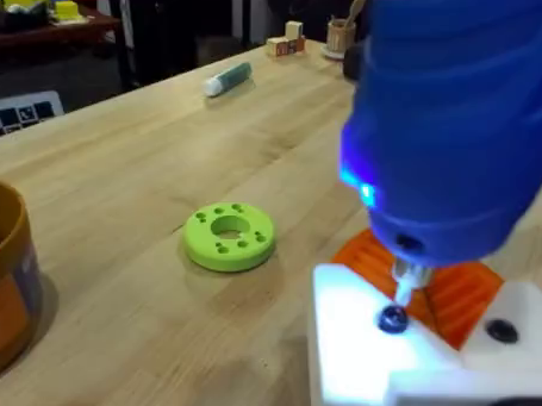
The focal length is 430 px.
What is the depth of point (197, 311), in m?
0.361
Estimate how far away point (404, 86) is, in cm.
9.6
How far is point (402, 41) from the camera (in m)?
0.093
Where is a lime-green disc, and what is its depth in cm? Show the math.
Position in the image: (229, 233)
Edges: (184, 236), (274, 236)
Span in the image = 274 - 184 = 90 px
Real span ≈ 8.5 cm
Depth = focal length * real span / span in the image = 430 * 8.5 / 90 = 40.6 cm
